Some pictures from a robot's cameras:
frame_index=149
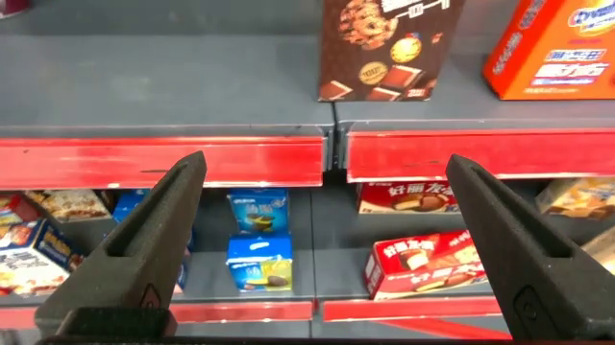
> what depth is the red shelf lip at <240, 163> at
~238 millimeters.
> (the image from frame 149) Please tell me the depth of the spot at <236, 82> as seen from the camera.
~265 millimeters.
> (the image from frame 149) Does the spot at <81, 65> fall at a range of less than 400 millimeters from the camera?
Yep.
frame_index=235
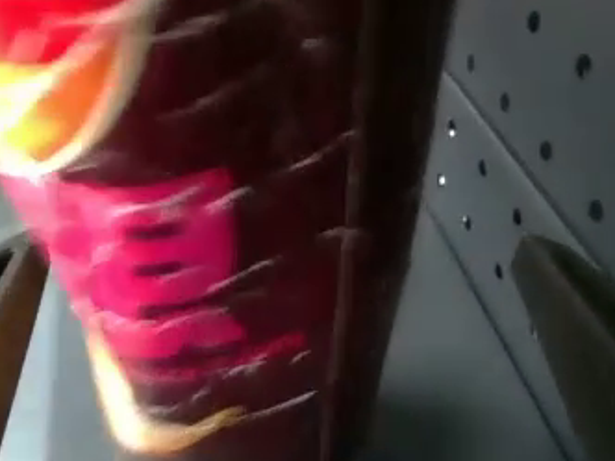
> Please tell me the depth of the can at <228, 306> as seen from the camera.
~71 millimeters.
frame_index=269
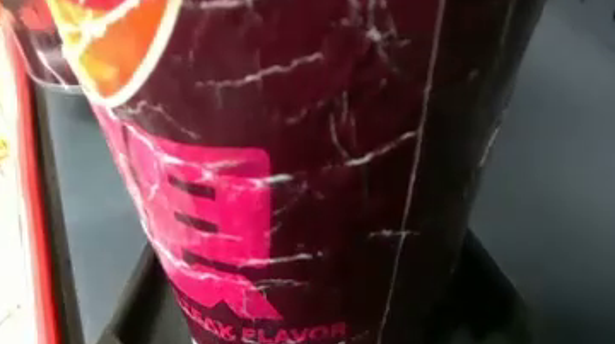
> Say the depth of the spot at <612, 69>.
~301 millimeters.
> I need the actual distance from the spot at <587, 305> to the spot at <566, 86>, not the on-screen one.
~130 millimeters.
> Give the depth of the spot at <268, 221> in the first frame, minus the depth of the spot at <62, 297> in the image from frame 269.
336 millimeters.
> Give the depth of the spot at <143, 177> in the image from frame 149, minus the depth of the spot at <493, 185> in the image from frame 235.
41 millimeters.
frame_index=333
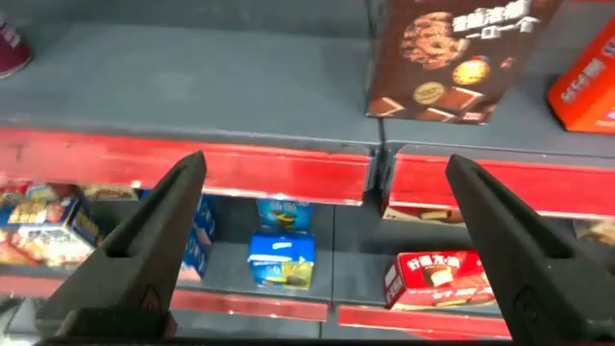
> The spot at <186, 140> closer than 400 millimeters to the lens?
Yep.
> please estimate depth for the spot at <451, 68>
~196 millimeters.
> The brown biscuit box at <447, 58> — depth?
~190 millimeters.
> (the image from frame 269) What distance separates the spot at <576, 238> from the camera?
~230 millimeters.
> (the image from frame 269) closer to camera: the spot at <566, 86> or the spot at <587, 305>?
The spot at <587, 305>.
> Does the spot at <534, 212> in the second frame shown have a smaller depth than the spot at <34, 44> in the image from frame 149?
Yep.
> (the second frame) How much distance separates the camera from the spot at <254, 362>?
~79 millimeters.
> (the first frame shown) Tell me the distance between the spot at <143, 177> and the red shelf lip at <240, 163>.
~77 millimeters.
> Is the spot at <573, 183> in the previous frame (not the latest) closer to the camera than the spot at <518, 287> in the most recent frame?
Nope.
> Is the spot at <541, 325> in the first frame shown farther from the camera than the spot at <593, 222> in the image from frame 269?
Nope.
